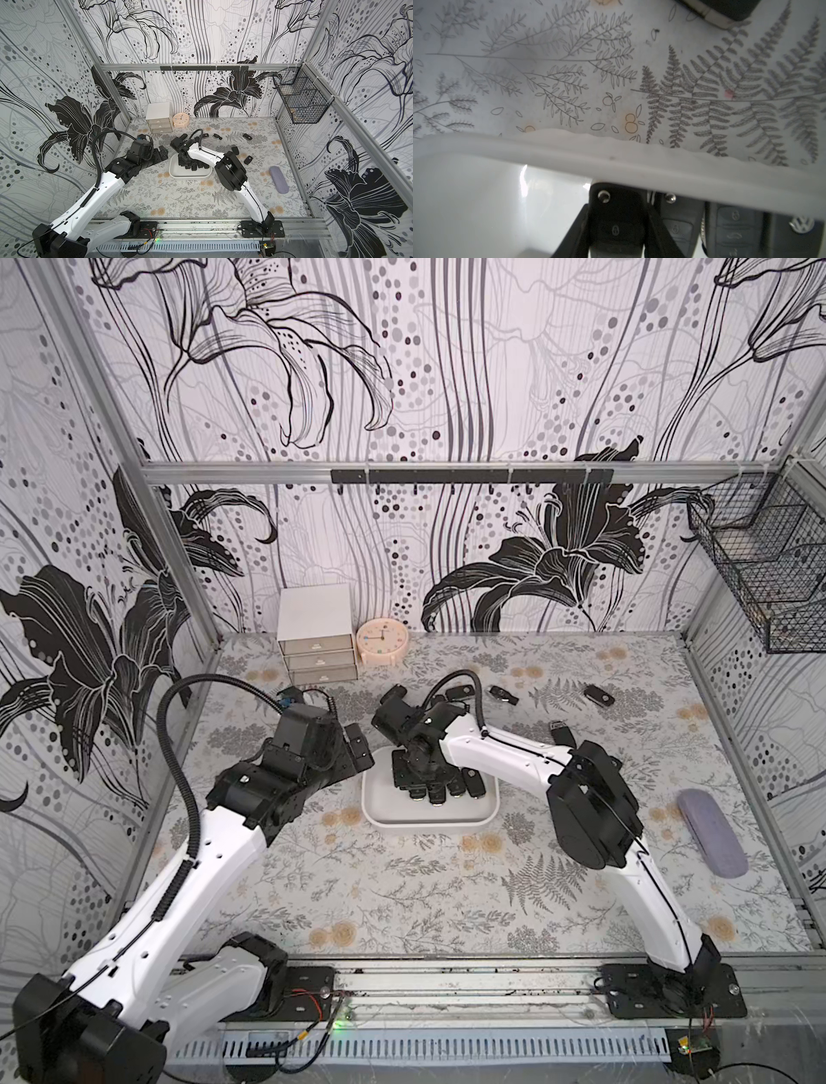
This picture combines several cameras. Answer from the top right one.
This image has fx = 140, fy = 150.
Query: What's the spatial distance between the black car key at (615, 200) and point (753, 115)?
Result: About 102 millimetres.
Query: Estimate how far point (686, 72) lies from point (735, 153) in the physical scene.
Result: About 63 millimetres.
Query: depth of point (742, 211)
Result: About 87 millimetres.
